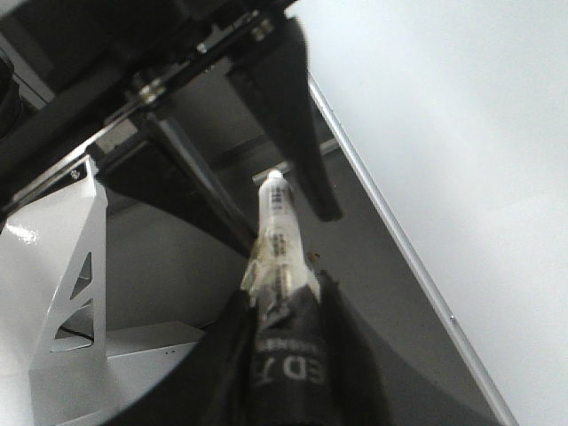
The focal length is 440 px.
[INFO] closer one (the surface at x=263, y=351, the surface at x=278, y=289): the surface at x=263, y=351
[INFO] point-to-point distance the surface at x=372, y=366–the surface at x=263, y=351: 0.02 meters
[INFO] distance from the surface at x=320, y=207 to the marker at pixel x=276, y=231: 0.03 meters
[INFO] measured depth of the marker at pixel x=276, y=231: 0.15 meters
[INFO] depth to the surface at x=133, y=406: 0.06 meters
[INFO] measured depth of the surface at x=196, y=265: 1.26 meters
